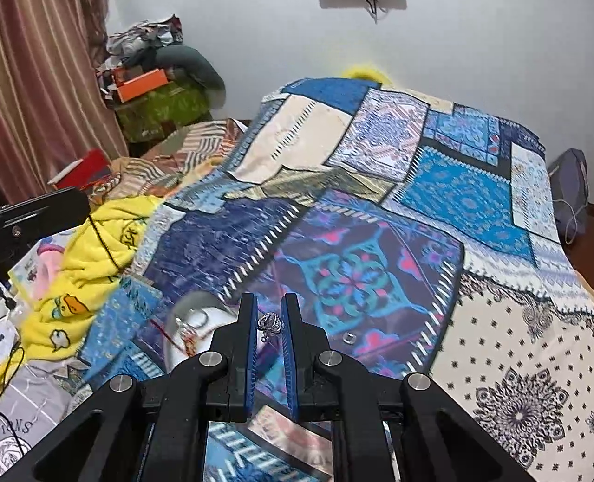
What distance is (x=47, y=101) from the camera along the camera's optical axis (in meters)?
1.08

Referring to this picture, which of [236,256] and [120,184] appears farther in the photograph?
[120,184]

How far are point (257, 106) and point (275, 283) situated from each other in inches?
61.26

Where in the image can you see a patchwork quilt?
[412,203]

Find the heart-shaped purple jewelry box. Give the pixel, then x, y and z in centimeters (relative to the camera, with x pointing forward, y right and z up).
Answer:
(199, 319), at (24.7, -8.9, -7.4)

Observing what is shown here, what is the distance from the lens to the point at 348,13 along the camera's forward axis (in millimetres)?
1015

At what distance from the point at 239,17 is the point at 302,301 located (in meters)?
1.59

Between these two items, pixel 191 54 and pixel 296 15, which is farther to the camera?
pixel 191 54

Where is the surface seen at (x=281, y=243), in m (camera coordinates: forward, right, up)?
(0.328, -0.018, -0.003)

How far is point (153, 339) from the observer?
0.26m

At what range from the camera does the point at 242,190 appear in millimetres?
464

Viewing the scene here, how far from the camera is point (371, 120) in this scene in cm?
62.3

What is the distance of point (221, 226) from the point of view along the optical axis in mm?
355

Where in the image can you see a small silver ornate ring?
(269, 324)

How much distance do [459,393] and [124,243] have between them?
0.57 metres

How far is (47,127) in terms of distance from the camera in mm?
1136

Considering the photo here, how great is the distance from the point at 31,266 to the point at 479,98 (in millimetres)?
1948

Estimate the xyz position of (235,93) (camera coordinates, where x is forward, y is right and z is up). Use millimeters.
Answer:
(1559, -359, 906)

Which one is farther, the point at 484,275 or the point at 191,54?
the point at 191,54

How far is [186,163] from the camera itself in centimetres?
94.0
